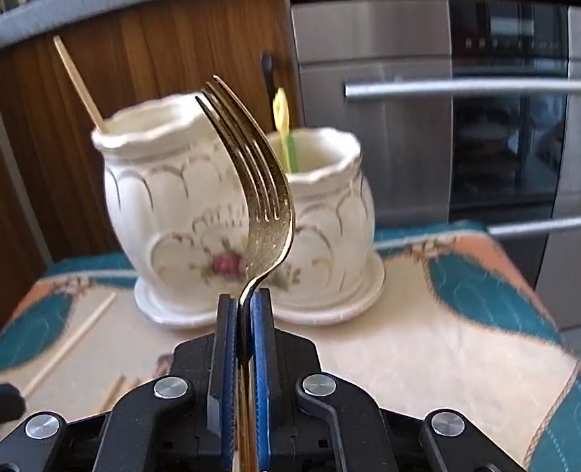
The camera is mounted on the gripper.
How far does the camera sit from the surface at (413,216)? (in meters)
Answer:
0.586
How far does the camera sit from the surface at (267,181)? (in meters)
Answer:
0.132
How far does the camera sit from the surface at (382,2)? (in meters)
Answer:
0.435
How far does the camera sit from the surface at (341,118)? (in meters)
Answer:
0.514
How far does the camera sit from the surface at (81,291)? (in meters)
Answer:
0.336
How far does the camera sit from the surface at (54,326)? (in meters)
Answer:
0.297
